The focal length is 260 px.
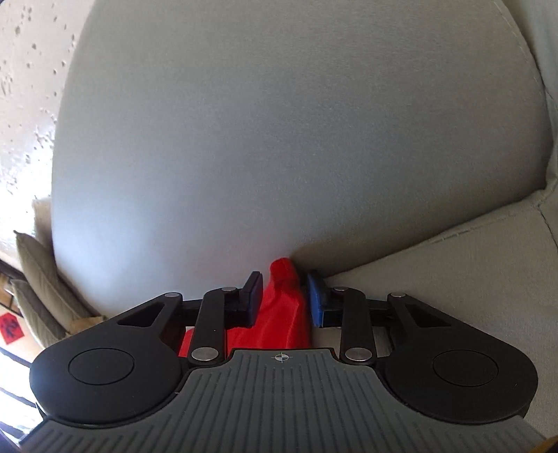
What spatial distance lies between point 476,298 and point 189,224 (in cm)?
14.4

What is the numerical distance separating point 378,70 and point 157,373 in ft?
0.344

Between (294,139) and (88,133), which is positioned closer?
(294,139)

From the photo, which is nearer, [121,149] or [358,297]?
[358,297]

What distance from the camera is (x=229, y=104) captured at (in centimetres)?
9.2

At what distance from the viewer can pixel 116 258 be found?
21.6 cm

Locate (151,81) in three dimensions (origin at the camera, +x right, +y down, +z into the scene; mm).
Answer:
(-60, -63, 93)

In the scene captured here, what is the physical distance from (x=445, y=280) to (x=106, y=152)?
188 millimetres

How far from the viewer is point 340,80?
0.248 feet

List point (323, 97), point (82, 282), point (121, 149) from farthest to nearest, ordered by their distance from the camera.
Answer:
point (82, 282) → point (121, 149) → point (323, 97)

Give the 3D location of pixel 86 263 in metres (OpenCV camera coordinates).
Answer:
(-0.272, 0.058, 0.277)

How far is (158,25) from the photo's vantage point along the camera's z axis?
0.249ft

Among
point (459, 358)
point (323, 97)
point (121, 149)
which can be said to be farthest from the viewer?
point (121, 149)

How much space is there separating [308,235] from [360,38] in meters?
0.086

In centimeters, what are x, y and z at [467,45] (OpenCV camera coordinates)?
(5.8, -5.6, 5.3)

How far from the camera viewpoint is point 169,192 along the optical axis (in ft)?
0.433

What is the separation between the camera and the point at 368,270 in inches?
4.65

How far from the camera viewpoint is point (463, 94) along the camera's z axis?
0.063 m

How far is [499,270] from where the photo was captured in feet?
0.221

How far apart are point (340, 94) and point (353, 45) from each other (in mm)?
18

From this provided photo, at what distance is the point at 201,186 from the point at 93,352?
3.58 inches

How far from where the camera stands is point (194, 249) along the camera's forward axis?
156 millimetres

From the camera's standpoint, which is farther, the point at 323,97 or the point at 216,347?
the point at 323,97
